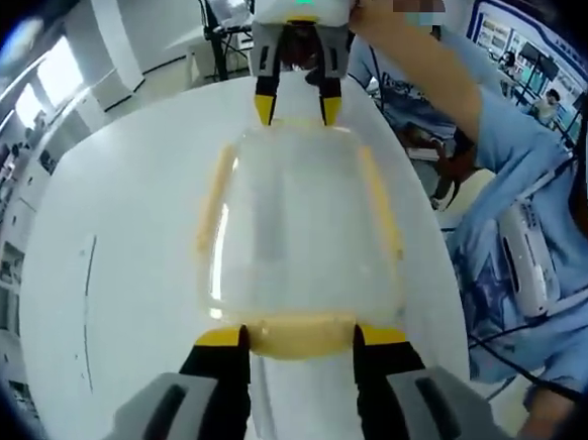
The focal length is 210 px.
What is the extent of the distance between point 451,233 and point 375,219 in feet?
1.071

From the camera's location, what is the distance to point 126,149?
1.232 feet

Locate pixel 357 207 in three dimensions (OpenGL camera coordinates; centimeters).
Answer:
(7.8, 1.6, -25.6)

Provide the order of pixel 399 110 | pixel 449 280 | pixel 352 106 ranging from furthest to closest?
pixel 399 110 > pixel 352 106 > pixel 449 280

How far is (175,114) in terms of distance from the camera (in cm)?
41.8

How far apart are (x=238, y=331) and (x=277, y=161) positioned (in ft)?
0.788

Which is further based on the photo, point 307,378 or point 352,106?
point 352,106

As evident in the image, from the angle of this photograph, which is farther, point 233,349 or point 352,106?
point 352,106

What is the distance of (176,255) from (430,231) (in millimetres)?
340

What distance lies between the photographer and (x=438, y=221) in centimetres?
45.2

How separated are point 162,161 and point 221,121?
0.461 ft

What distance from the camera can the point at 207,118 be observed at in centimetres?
38.7

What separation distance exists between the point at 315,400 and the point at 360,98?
53.1 centimetres

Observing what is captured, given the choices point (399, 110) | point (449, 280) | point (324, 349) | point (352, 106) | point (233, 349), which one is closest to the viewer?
point (233, 349)

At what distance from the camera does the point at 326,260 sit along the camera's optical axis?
22.3 centimetres

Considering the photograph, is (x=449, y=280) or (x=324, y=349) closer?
(x=324, y=349)

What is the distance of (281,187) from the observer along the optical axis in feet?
0.895

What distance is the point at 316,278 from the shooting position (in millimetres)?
214

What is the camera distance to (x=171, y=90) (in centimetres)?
210.3

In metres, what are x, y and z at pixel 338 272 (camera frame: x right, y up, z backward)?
(0.047, -0.055, -0.215)

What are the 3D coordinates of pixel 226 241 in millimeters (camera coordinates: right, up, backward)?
(-78, -25, -239)

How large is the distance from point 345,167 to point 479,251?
0.263 meters

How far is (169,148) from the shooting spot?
35.1cm
